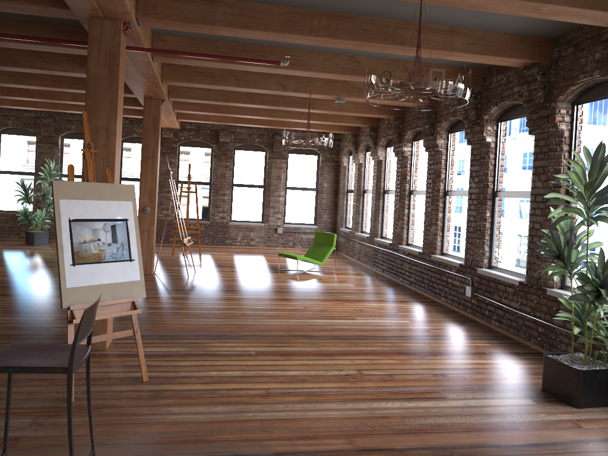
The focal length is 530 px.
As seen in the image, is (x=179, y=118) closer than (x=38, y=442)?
No

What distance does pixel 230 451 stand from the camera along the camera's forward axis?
10.3ft

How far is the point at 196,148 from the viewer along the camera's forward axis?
1425cm

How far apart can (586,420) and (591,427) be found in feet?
0.42

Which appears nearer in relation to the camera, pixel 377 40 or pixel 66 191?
pixel 66 191

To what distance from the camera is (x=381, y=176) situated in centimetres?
1141

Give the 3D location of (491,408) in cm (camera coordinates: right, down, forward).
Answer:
(144, 157, 402)

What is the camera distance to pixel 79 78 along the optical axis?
8.94 meters

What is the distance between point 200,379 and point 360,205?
29.3 ft

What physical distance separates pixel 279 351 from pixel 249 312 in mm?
1699

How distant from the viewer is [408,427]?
3.62 meters

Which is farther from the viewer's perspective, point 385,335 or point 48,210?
point 48,210

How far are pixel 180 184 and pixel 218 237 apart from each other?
177 centimetres

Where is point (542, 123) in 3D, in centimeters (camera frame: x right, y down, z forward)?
(264, -89, 580)

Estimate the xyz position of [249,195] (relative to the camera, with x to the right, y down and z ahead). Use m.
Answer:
(-1.50, -0.24, 14.52)

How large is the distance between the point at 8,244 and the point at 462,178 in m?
10.4

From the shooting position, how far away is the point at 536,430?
368cm

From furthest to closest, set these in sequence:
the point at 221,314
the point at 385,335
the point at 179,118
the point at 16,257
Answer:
the point at 179,118, the point at 16,257, the point at 221,314, the point at 385,335

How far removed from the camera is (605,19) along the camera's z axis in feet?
14.2

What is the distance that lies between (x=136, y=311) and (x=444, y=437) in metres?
2.46

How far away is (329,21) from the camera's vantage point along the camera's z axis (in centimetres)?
524

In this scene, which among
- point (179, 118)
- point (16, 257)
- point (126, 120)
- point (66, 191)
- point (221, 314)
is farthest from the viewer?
point (126, 120)

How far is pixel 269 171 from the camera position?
14481 millimetres
